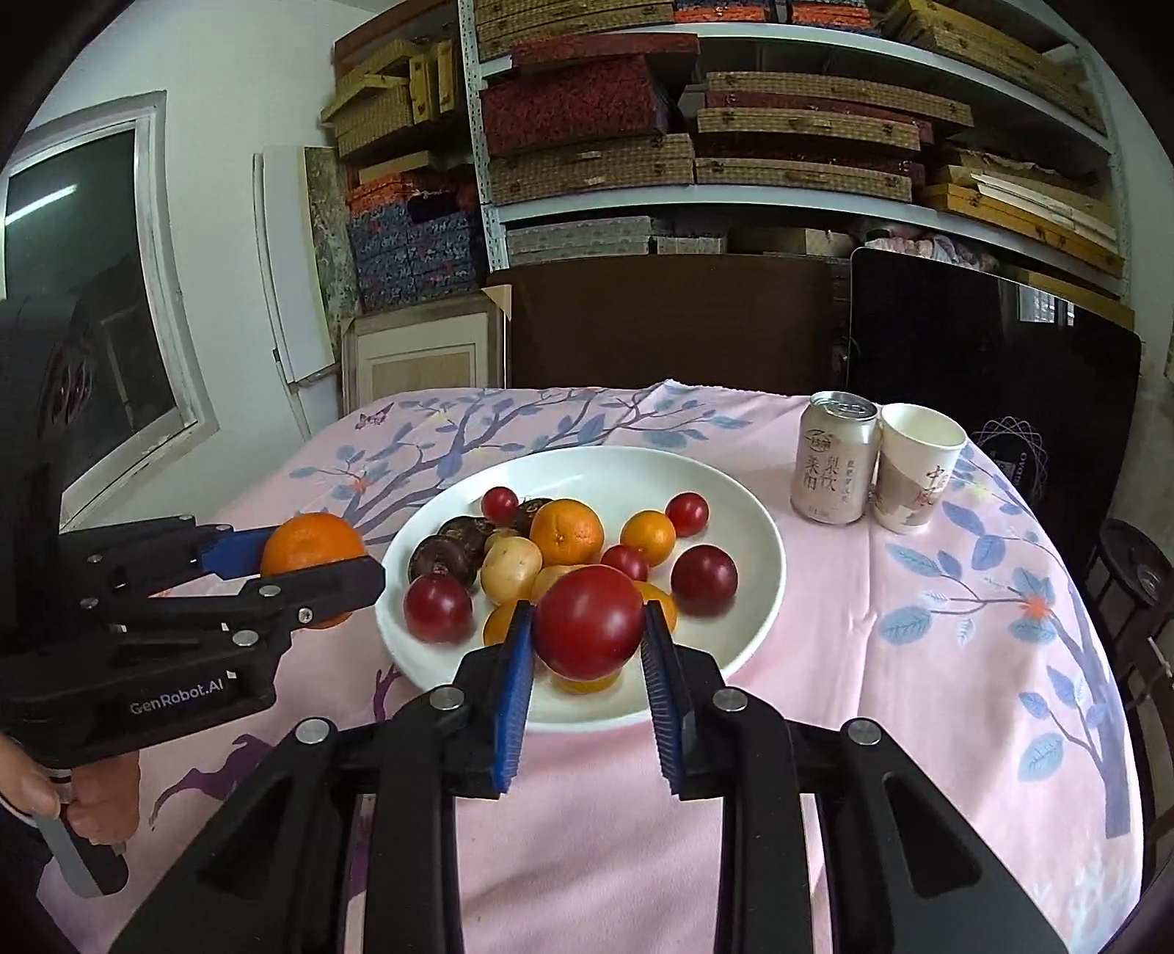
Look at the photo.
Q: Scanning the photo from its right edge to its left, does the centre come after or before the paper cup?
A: after
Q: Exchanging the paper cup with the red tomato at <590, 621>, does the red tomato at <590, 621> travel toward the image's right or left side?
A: right
